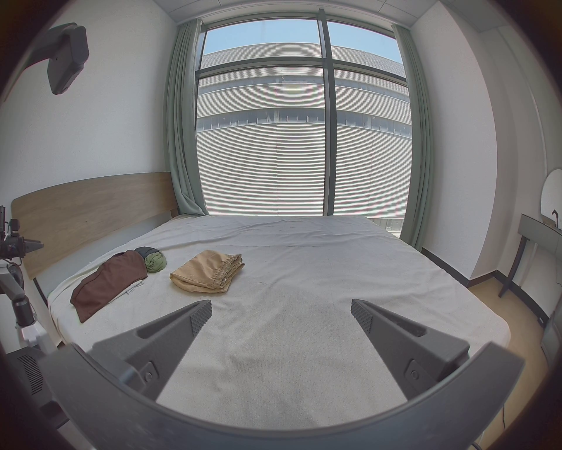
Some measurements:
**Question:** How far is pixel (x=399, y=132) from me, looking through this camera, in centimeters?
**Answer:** approx. 116.9 cm

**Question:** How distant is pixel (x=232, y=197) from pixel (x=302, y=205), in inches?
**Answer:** approx. 28.9 in

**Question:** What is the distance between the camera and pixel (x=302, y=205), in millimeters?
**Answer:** approx. 1569 mm

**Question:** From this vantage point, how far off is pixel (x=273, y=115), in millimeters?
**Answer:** approx. 1295 mm

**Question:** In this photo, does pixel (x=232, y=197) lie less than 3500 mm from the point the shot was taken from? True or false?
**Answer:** true

